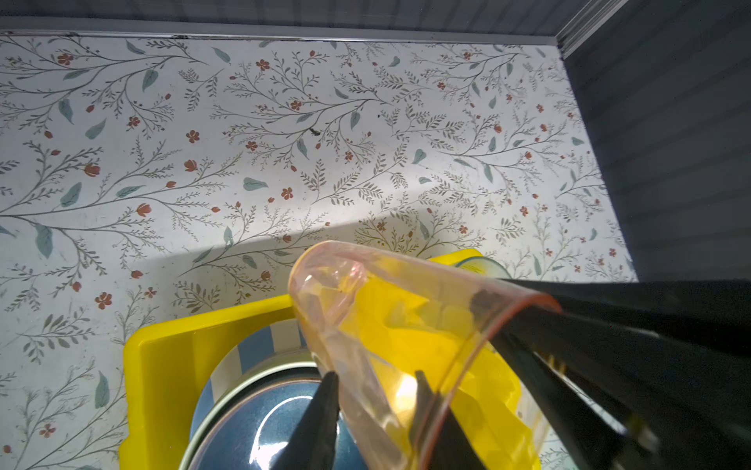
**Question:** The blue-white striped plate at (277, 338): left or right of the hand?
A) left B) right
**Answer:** A) left

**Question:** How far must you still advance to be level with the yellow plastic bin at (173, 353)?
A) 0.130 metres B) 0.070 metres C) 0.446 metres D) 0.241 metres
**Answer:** A) 0.130 metres

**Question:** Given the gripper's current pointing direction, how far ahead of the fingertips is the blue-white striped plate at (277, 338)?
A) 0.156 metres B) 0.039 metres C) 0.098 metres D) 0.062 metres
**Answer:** A) 0.156 metres

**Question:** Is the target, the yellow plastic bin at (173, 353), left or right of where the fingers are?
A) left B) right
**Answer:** A) left

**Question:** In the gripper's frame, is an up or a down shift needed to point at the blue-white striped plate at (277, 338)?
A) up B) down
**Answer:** B) down

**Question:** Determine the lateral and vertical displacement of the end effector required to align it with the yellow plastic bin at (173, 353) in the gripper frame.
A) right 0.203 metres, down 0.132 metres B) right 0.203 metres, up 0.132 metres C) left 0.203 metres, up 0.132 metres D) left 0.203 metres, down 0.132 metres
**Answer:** D) left 0.203 metres, down 0.132 metres

